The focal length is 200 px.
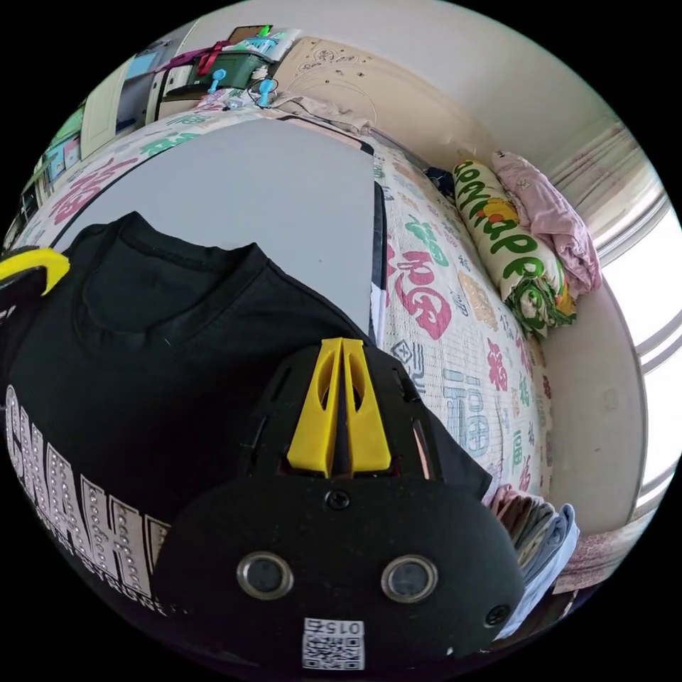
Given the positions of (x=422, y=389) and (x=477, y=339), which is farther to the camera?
(x=477, y=339)

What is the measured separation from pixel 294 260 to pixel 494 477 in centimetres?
51.2

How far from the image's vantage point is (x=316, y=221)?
26.3 centimetres

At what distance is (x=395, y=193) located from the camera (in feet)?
1.628

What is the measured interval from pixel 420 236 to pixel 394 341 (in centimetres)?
36.0

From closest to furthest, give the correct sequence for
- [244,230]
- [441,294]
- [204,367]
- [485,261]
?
[204,367]
[244,230]
[441,294]
[485,261]

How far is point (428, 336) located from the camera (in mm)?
294

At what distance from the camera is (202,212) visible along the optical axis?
186 millimetres

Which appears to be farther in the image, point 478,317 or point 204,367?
point 478,317

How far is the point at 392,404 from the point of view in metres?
0.077

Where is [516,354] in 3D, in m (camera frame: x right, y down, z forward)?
(0.642, 0.022, 0.549)

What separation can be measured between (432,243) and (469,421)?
17.53 inches

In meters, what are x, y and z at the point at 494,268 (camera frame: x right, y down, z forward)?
(0.632, -0.323, 0.628)

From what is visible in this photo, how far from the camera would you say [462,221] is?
82.3 cm

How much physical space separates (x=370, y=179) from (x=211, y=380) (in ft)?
1.967

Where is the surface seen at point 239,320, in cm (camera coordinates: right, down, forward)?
(-8.6, -2.5, 16.2)

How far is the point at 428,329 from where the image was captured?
30.0 centimetres

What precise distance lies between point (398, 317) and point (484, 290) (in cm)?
52.4

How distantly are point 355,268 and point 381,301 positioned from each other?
0.057 m

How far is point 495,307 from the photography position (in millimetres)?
568

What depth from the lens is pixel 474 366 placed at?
0.347m

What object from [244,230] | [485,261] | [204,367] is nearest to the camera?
[204,367]
